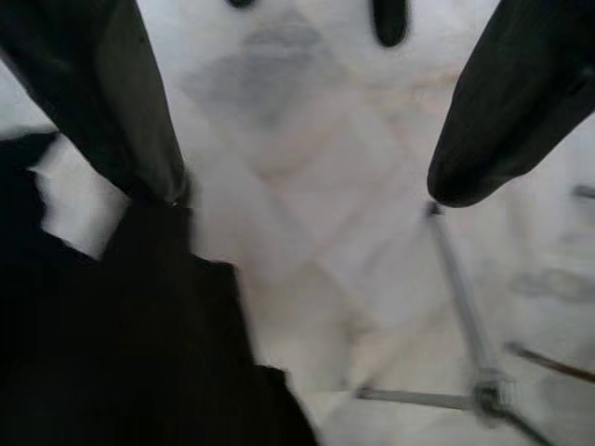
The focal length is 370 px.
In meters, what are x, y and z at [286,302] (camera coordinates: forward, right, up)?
(0.774, -0.023, -0.149)

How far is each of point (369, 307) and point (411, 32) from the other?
21.49 inches

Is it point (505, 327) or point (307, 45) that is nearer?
point (307, 45)

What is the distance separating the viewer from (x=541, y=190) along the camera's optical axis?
0.812 m

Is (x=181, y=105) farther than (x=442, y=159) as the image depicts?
Yes

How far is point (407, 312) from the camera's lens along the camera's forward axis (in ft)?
2.681

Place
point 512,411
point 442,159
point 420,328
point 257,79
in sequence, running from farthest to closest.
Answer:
point 420,328, point 257,79, point 512,411, point 442,159

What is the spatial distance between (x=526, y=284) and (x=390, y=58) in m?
0.599

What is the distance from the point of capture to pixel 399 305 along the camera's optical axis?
2.659 feet

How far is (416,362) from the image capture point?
0.845 metres

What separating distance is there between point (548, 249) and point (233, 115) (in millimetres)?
759

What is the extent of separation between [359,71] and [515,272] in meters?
0.572

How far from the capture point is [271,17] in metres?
0.612

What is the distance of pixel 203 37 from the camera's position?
59.9 centimetres

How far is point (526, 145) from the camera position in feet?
0.230

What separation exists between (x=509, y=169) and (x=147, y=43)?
0.079 m

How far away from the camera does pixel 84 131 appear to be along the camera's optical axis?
6.6 cm

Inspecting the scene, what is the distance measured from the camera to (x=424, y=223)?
2.539 ft

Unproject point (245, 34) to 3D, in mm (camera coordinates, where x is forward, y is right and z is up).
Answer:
(611, -87, 327)

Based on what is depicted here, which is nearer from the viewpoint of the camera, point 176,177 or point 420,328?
point 176,177

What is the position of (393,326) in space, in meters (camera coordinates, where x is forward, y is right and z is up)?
(0.819, 0.212, -0.211)

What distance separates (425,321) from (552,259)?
13.30 inches

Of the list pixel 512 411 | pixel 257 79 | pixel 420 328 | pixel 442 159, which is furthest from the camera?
pixel 420 328
